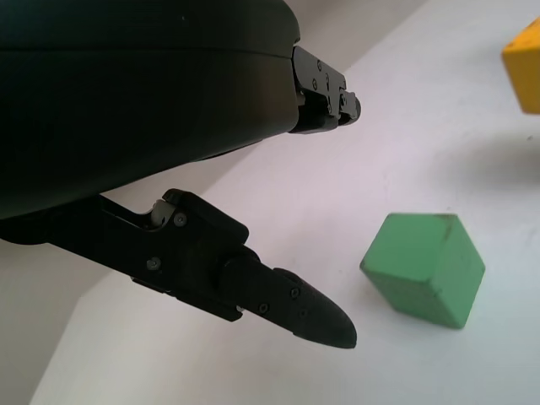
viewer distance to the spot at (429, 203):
276 mm.
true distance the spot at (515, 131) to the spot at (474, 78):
104 mm.
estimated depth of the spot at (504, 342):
184 mm.
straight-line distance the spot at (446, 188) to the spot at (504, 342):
127 mm.
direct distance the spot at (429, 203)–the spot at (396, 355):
127 mm.
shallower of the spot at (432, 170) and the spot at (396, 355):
The spot at (396, 355).
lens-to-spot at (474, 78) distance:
340 mm.
